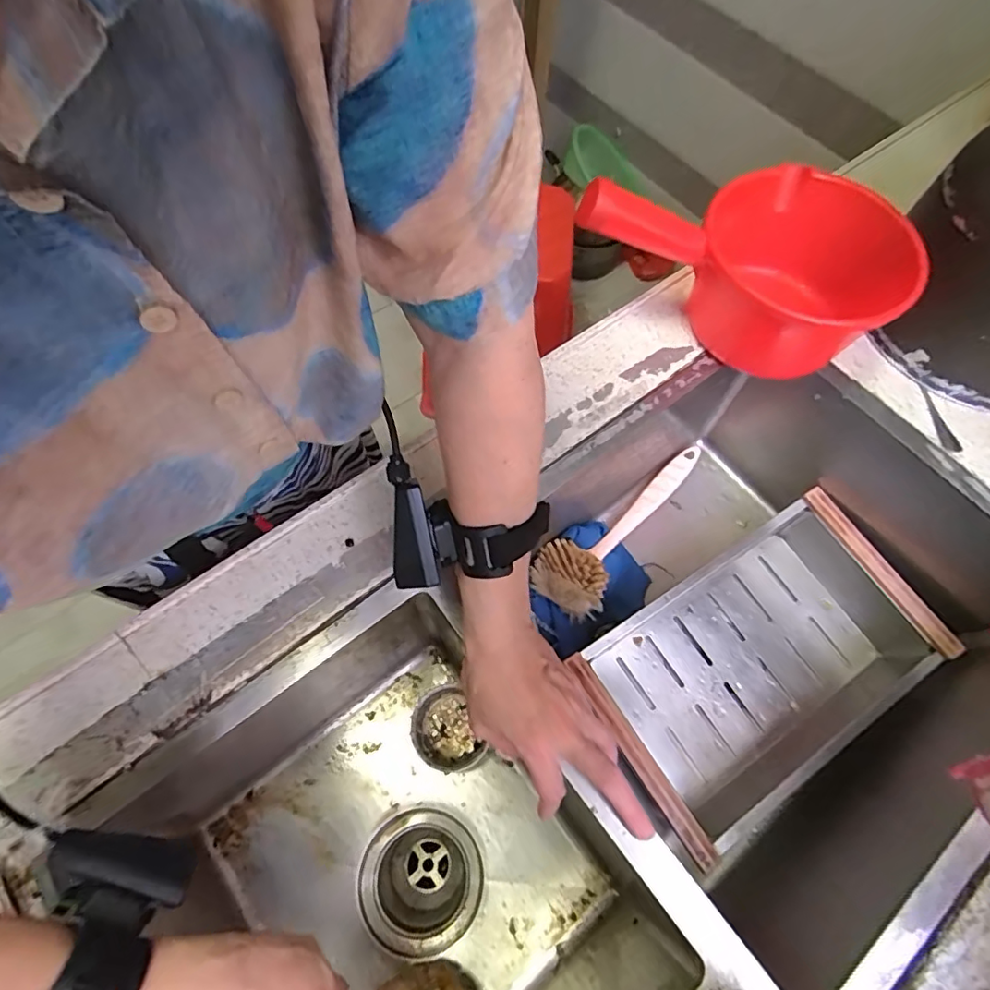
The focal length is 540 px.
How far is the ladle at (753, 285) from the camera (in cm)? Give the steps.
Endpoints: (576, 223), (913, 225)
Actual size ~ 30.1 cm
Size in pixels = sqrt((913 - 576)**2 + (225 - 223)**2) = 337 px
Distance = focal length * actual size / size in pixels = 540 * 30.1 / 337 = 48.2 cm
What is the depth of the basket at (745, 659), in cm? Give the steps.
Endpoints: (636, 778), (882, 554)
Actual size ~ 33.9 cm
Size in pixels = sqrt((882 - 636)**2 + (778 - 554)**2) = 333 px
Distance = focal length * actual size / size in pixels = 540 * 33.9 / 333 = 55.0 cm
